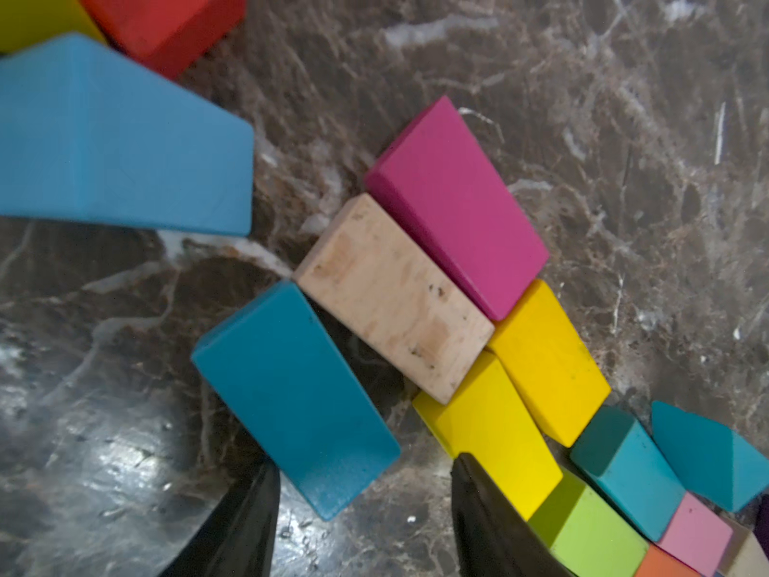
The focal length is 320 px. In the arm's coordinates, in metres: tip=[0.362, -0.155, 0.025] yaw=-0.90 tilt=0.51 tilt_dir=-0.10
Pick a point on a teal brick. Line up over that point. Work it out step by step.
Teal brick: pixel (294, 394)
Going straight down, the gripper lands at: (362, 470)
Error right in the image ≈ -0.019 m
Error up in the image ≈ 0.027 m
Image right, in the arm's axes = (cos(yaw), sin(yaw)) = (cos(-0.90), sin(-0.90)) = (0.622, -0.783)
Image up, in the arm's axes = (-sin(yaw), cos(yaw)) = (0.783, 0.622)
Move = error right * image right + error up * image up = -0.019 * (0.622, -0.783) + 0.027 * (0.783, 0.622) = (0.009, 0.032) m
New position = tip + move = (0.362, -0.155) + (0.009, 0.032) = (0.371, -0.123) m
Length of the move = sqrt(0.009^2 + 0.032^2) = 0.033 m
Lined up before moving (within 0.02 m)? 0.033 >= 0.02, so no
